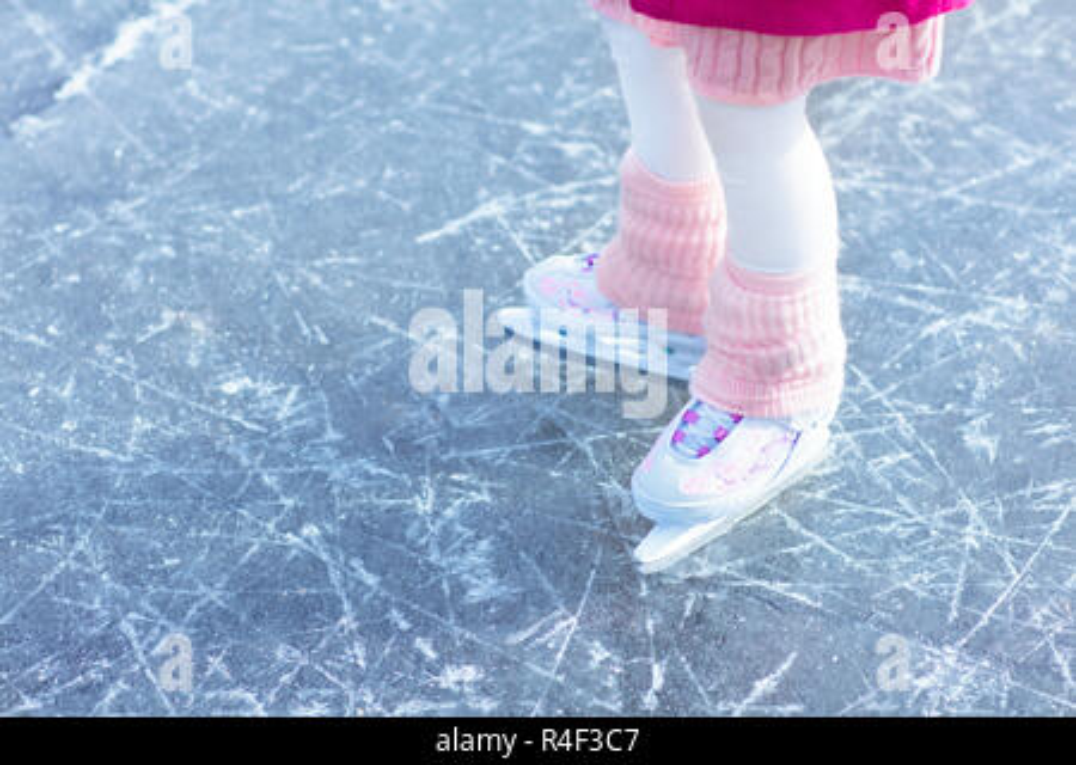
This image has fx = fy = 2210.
range to the skate blade located at (x=603, y=343) (m) ... 1.8
3D distance between the skate blade located at (x=603, y=343) and the pink leg warmer located at (x=663, y=245) (m) ... 0.1
the spot at (x=1053, y=211) depth (from camera) (m) ... 1.9
